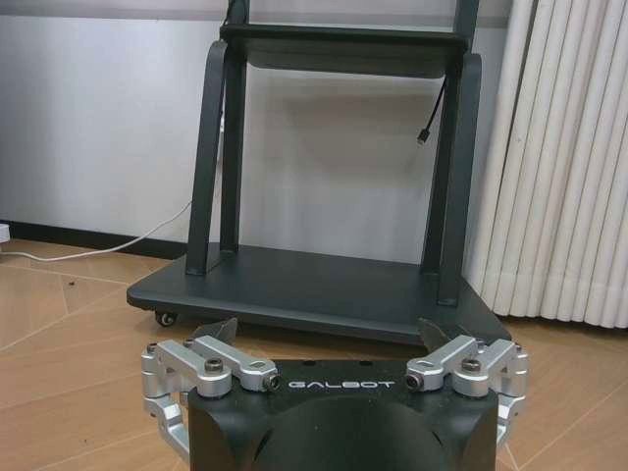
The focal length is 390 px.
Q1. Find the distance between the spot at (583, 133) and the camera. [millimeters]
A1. about 817 mm

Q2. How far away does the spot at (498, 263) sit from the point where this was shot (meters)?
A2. about 0.887 m

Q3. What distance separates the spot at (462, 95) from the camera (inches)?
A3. about 29.2 in

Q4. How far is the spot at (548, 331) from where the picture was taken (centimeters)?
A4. about 89.3 cm

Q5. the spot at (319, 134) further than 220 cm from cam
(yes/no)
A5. no

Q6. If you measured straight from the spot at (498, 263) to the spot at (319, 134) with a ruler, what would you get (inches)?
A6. about 22.0 in

